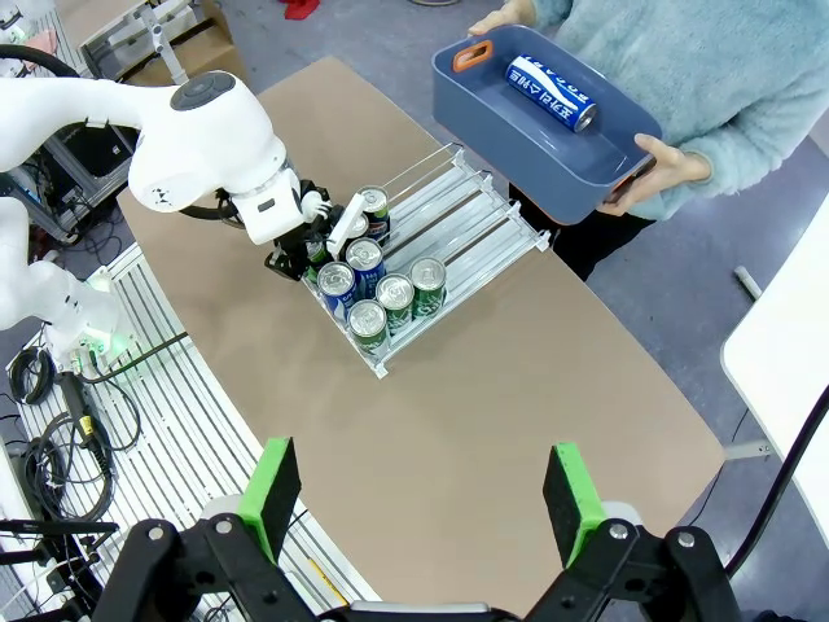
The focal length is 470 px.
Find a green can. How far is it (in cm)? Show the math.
Location: (367, 316)
Opposite edges: (350, 330), (386, 326)
Span in the image = √((386 - 350)² + (330 - 326)²) = 36 px
Real span ≈ 4.8 cm
Distance from the camera = focal length × real span / span in the image = 470 × 4.8 / 36 = 62.7 cm
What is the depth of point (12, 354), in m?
1.652
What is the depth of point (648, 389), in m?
0.723
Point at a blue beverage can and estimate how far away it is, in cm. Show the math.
Location: (334, 279)
Opposite edges: (325, 298), (355, 283)
Span in the image = √((355 - 325)² + (298 - 283)²) = 34 px
Real span ≈ 4.7 cm
Distance from the camera = focal length × real span / span in the image = 470 × 4.7 / 34 = 65.0 cm
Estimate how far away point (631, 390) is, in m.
0.722
